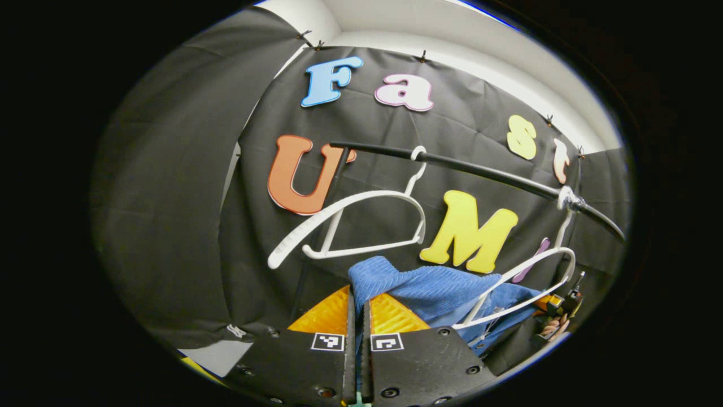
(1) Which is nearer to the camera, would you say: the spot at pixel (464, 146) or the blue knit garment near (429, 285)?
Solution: the blue knit garment near (429, 285)
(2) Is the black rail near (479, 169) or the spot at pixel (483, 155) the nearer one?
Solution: the black rail near (479, 169)
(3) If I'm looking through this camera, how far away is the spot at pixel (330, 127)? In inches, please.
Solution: 22.6 in
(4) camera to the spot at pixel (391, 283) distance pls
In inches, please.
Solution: 4.8 in
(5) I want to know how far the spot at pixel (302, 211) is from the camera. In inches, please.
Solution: 22.5 in
